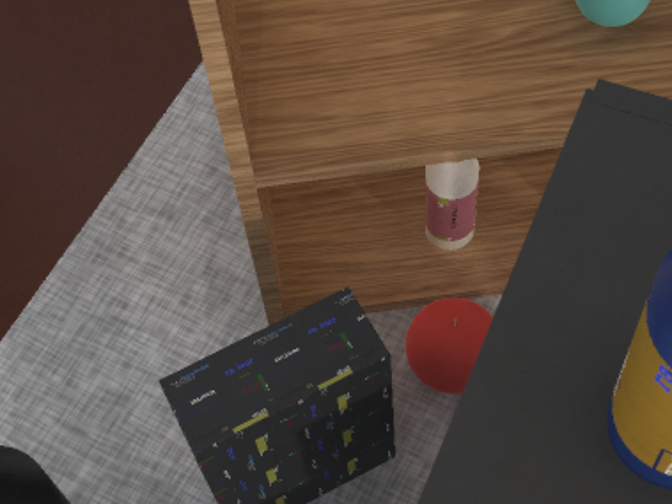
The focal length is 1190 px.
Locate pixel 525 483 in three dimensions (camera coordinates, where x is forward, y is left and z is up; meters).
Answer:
(0.465, -0.075, -0.091)

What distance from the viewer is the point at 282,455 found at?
2.823 feet

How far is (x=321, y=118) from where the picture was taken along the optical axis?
87.5 centimetres

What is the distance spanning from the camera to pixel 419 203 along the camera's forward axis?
109.2 cm

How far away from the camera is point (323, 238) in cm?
107.9

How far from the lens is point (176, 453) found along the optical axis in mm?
999

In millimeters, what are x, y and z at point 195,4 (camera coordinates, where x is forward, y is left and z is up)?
(699, 81, 142)

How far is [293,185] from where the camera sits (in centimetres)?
111.0

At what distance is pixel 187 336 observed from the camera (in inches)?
41.51

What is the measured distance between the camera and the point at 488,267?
3.457ft

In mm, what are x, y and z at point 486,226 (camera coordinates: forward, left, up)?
(1075, -136, 23)

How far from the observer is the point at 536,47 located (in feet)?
2.941
